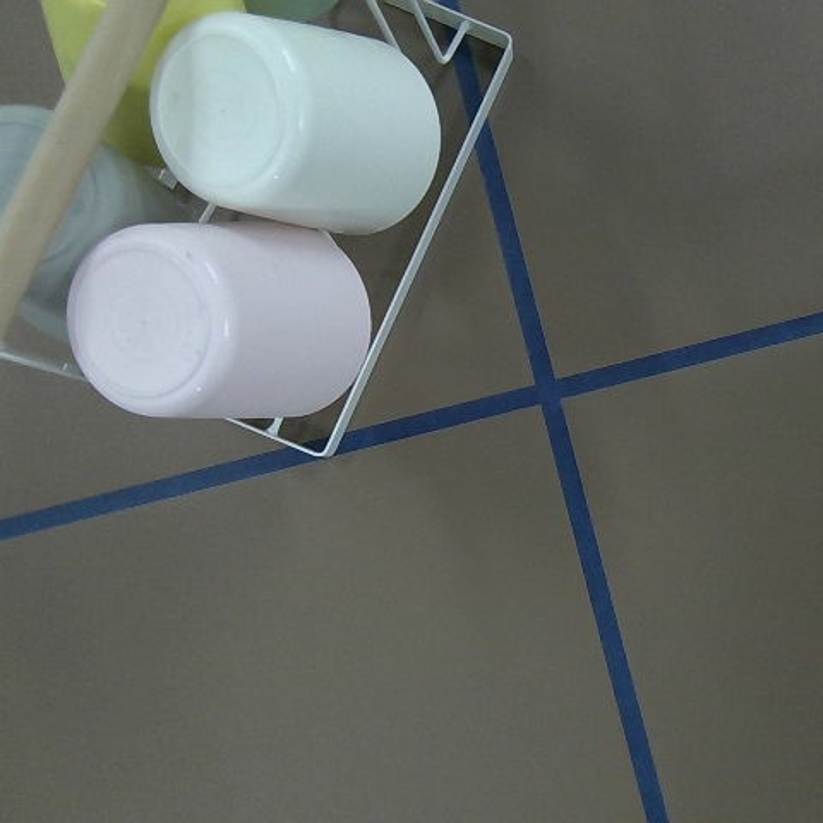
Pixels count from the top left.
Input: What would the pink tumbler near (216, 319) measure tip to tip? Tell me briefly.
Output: Maybe 0.100 metres.
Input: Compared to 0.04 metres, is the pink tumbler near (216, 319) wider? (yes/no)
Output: yes
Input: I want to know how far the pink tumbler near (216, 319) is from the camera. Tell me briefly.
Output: It's about 0.234 metres away.
